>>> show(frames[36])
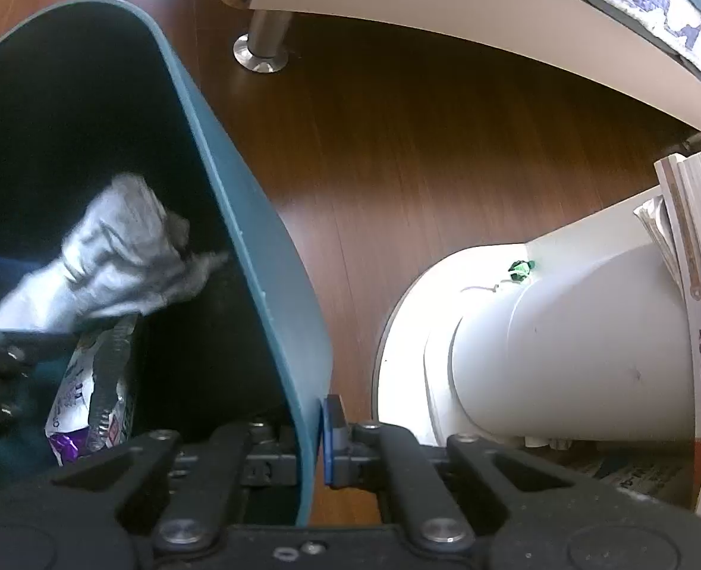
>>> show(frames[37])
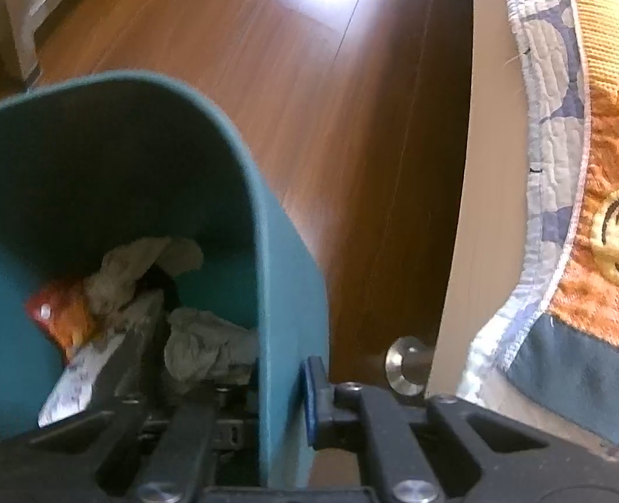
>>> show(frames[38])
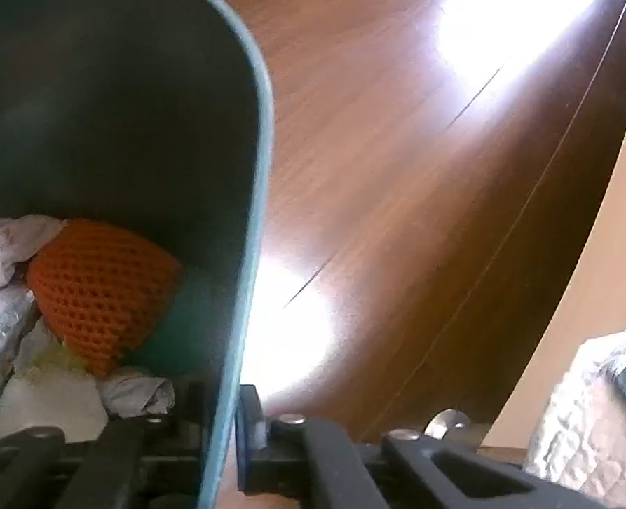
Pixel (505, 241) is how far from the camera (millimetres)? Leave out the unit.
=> 596
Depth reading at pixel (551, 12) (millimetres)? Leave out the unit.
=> 831
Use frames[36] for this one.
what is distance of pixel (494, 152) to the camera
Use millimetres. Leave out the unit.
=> 628
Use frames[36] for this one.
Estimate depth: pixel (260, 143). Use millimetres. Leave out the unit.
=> 483
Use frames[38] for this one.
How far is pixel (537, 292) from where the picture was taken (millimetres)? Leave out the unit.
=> 600
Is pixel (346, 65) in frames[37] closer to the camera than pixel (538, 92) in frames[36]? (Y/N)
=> Y
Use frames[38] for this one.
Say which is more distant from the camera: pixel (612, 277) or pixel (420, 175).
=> pixel (420, 175)
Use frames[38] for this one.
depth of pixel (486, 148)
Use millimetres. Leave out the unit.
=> 623
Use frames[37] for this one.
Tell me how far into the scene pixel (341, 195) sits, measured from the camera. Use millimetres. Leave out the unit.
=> 540
